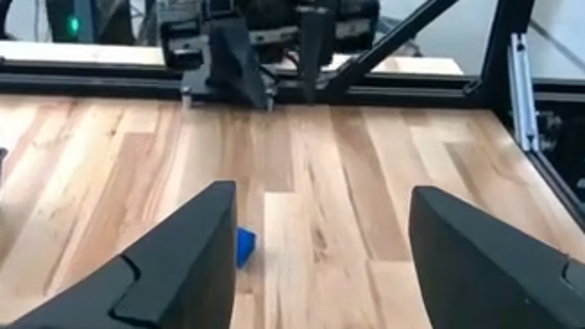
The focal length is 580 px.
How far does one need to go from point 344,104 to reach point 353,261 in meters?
0.309

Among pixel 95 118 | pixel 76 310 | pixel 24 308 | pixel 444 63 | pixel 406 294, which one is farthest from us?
pixel 444 63

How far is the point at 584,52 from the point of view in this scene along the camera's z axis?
295.0 cm

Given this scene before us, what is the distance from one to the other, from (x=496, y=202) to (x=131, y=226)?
37.1cm

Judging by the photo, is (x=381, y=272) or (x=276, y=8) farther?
(x=381, y=272)

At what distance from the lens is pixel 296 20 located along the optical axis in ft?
1.547

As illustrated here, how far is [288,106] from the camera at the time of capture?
77.5 cm

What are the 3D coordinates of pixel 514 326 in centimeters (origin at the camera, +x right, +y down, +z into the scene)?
(2.7, 2.0, 7.3)

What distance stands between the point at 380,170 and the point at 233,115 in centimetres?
20.5

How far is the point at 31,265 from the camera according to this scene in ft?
1.615

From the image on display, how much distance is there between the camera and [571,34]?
10.317 feet

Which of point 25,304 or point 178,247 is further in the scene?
point 25,304

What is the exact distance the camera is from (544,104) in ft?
2.611

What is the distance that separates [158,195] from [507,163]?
40.0 centimetres

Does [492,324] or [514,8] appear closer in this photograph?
[492,324]

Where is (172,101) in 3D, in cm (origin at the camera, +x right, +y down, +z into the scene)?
(-16.0, -8.5, 76.2)

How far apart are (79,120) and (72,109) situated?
0.102ft

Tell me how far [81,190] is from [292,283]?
0.796 ft

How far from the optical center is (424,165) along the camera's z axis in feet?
2.195

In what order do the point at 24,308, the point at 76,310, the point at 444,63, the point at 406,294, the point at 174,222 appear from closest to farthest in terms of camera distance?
the point at 76,310 < the point at 174,222 < the point at 24,308 < the point at 406,294 < the point at 444,63

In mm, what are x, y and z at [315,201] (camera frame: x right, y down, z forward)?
(23, 36, 598)

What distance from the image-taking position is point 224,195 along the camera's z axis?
101mm

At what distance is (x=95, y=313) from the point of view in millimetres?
63
